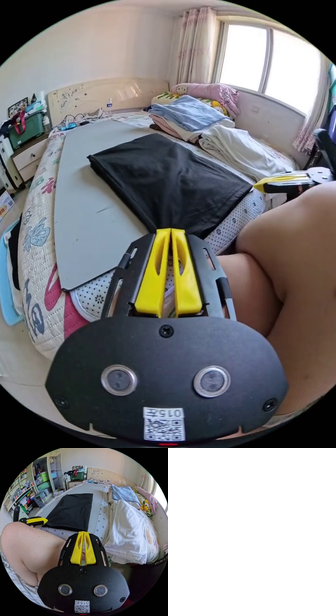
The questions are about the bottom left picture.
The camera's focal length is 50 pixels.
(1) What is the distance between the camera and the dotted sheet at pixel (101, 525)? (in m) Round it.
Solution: 0.45 m.
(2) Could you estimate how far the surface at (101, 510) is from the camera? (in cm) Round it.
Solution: 54 cm.
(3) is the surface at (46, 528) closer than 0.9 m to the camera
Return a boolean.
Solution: True
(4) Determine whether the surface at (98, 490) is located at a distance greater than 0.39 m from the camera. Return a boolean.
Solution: True
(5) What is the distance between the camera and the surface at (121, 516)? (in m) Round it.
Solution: 0.38 m.
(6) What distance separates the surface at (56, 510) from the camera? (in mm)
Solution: 480 mm.
